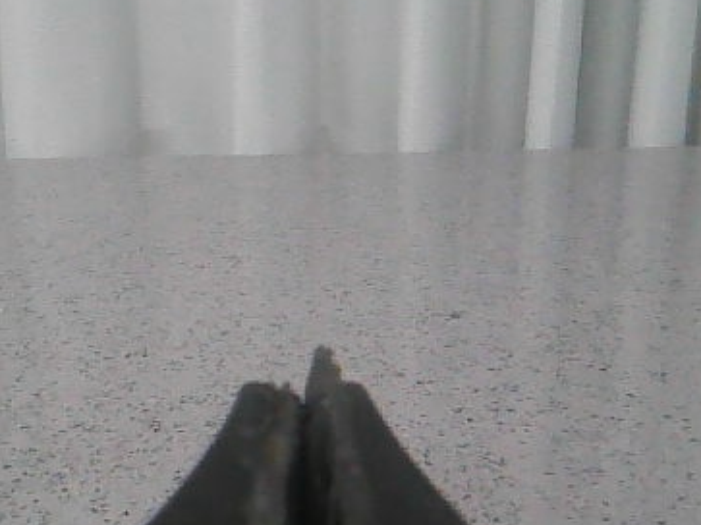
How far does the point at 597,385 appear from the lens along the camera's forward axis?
37.6 cm

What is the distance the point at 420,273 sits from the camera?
19.46 inches

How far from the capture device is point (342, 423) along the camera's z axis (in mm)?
106

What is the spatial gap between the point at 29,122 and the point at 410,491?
70.5 centimetres

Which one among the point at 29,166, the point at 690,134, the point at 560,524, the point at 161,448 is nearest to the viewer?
the point at 560,524

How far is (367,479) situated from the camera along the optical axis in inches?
3.65

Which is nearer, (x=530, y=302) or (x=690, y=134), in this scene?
(x=530, y=302)

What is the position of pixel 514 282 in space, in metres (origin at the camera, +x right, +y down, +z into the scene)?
(0.083, 0.010, 0.484)

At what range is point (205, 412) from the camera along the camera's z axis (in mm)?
353

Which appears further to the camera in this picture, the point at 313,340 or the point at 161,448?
the point at 313,340

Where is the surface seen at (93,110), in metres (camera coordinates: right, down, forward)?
(-0.205, -0.121, 0.743)

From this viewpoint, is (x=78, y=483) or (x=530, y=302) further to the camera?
(x=530, y=302)

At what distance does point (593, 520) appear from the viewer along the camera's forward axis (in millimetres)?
292

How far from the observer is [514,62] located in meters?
0.766

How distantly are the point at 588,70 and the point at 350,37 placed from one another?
0.195 meters

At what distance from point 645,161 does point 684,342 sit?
351mm

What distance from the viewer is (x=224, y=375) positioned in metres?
0.380

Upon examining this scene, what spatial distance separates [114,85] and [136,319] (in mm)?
360

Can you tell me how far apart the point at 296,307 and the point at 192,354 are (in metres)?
0.066

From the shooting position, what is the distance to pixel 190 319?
0.435 meters

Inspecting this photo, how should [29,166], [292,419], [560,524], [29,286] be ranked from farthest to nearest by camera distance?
[29,166]
[29,286]
[560,524]
[292,419]

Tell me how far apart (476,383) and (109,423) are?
0.142 meters

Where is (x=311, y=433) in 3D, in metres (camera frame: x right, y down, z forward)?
(-0.005, 0.020, 0.112)
